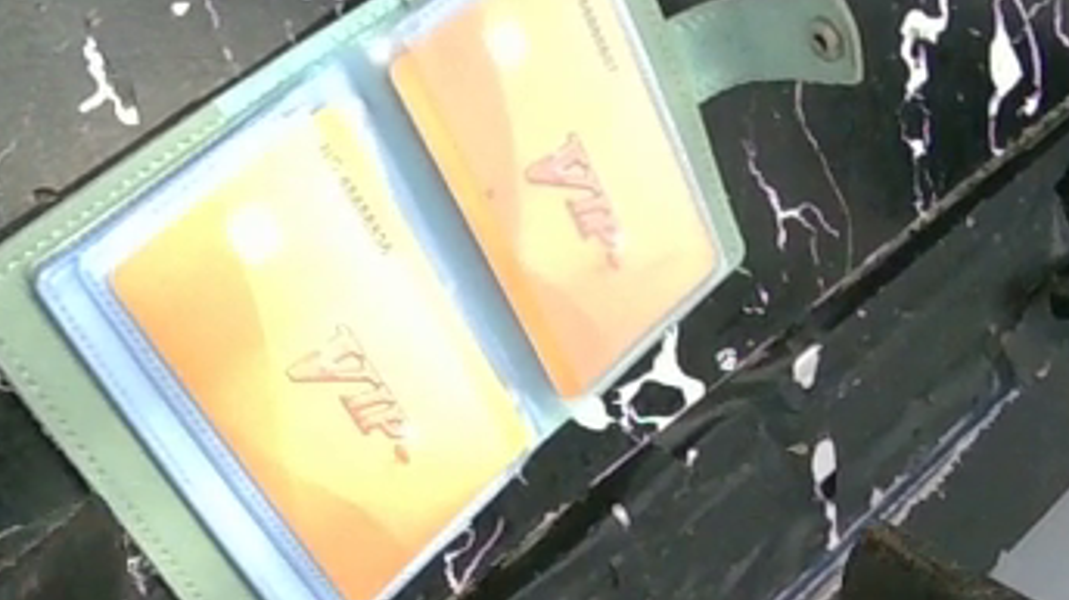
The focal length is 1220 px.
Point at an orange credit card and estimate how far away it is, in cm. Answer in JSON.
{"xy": [296, 306], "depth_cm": 22.8}
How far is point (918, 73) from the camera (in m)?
0.34
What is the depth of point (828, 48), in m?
0.26
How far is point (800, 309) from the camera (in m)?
0.33
